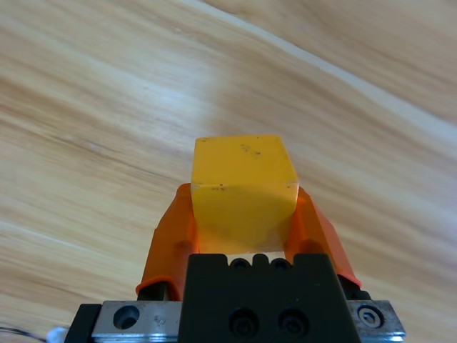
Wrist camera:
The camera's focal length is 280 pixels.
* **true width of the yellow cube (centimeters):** 4.3
